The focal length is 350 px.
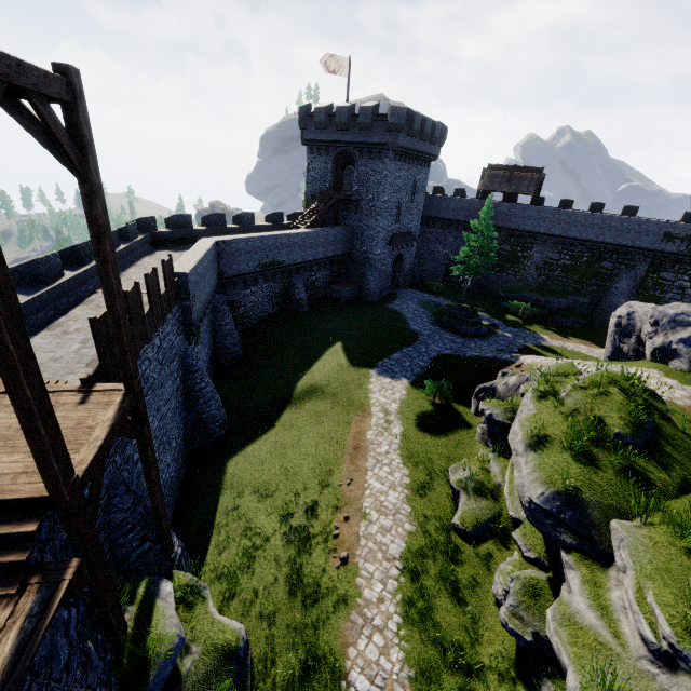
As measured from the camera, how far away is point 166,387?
1418 centimetres

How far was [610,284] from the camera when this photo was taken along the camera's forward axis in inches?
1417

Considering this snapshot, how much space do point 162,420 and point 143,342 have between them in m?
3.77

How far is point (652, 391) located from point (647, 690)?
10.2 m

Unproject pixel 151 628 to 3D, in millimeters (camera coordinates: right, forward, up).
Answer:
(-4286, 7641, -6268)

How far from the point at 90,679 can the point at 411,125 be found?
36969mm

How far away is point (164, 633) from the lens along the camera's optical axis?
25.0ft

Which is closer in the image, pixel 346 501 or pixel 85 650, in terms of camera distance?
pixel 85 650

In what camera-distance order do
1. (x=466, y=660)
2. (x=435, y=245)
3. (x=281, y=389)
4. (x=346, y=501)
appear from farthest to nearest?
(x=435, y=245) > (x=281, y=389) > (x=346, y=501) > (x=466, y=660)

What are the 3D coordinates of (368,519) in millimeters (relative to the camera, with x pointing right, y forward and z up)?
(847, 12609, -6364)

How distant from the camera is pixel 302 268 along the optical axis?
3158cm

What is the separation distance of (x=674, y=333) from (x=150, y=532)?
2534cm

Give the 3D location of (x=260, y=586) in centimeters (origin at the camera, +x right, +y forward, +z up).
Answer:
(-274, 1116, -779)

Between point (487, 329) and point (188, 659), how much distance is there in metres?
27.9

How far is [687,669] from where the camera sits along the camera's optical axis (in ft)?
19.1

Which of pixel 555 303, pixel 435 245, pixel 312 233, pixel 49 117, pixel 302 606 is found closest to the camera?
pixel 49 117

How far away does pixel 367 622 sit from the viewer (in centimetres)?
966

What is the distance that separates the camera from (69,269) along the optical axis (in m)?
14.4

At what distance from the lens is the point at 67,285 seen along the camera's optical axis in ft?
43.7

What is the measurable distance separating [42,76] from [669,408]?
797 inches

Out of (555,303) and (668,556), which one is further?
(555,303)

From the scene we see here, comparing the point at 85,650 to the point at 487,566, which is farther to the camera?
the point at 487,566

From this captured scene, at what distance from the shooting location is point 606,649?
6785 millimetres
